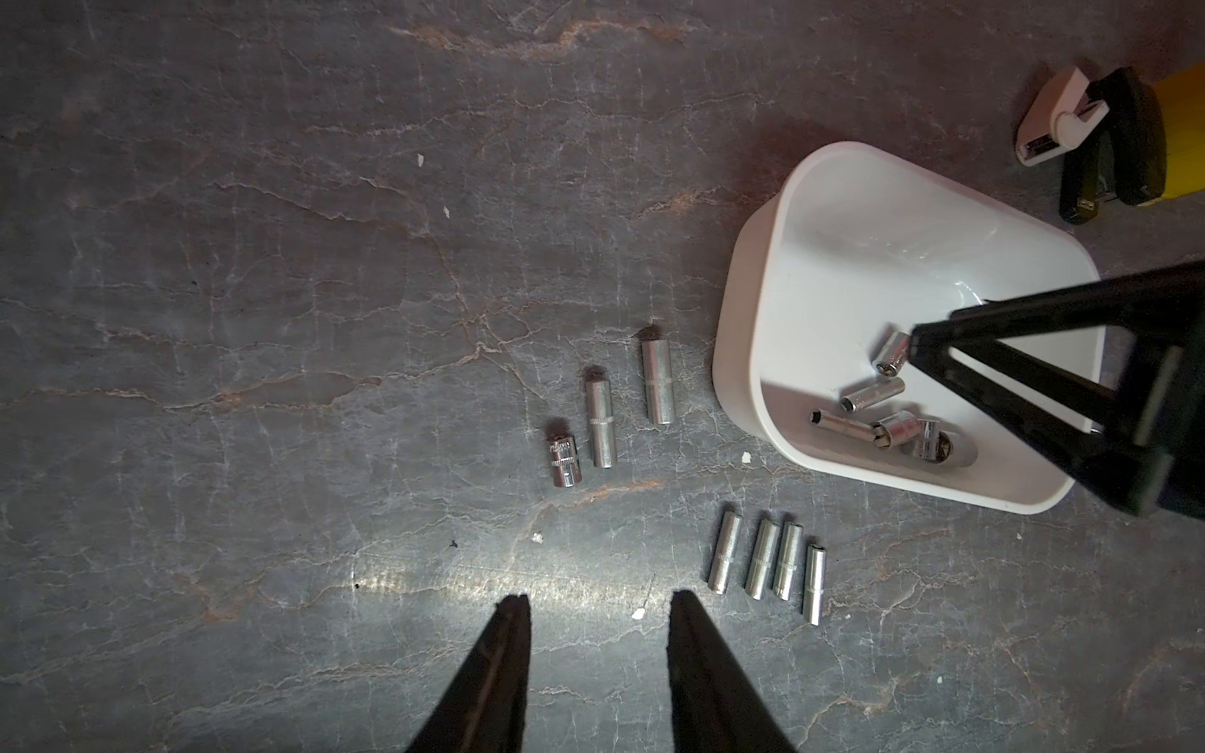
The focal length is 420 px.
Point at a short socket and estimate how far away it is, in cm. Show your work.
Position in the image: (562, 448)
Edge pixels: (559, 436), (569, 486)
Size in pixels = √((569 − 559)² + (486 − 436)²) = 51 px
Physical size ≈ 2.8 cm
Depth = focal length × physical size ÷ size in pixels = 420 × 2.8 ÷ 51 = 23.1 cm
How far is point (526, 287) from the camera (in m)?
0.248
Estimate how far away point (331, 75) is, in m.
0.224
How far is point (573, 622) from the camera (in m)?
0.254
